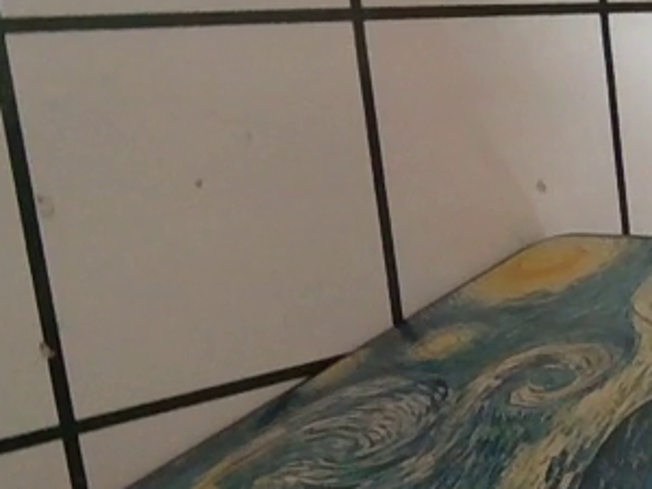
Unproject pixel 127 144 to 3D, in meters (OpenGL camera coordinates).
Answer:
(-0.051, 0.025, -0.226)

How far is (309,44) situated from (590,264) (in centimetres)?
10.3

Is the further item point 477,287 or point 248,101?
point 477,287

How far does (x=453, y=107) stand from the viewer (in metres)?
0.272

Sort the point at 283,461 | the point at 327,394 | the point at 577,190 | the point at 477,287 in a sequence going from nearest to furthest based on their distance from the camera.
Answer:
the point at 283,461 < the point at 327,394 < the point at 477,287 < the point at 577,190

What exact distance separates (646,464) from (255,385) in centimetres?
11.9

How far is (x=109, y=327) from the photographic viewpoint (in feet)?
0.735

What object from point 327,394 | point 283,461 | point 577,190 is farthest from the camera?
point 577,190

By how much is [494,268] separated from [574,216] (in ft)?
0.135

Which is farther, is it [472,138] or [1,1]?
[472,138]

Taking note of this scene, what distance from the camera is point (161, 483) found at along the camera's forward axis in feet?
0.726

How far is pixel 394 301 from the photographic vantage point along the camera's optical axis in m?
0.262

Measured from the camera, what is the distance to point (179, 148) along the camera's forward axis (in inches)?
9.15

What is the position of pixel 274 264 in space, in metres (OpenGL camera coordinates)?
(-0.014, -0.006, -0.245)

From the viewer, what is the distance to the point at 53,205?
8.60 inches

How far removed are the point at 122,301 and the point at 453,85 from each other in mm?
122

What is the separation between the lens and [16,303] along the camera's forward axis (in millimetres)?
214

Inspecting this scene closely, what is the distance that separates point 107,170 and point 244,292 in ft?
0.160

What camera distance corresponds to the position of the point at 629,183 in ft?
1.005

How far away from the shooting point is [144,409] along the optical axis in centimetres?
22.8

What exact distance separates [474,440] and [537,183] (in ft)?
0.418

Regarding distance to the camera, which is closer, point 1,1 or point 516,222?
point 1,1

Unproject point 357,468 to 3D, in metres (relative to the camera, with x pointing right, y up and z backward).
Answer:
(0.007, -0.050, -0.191)
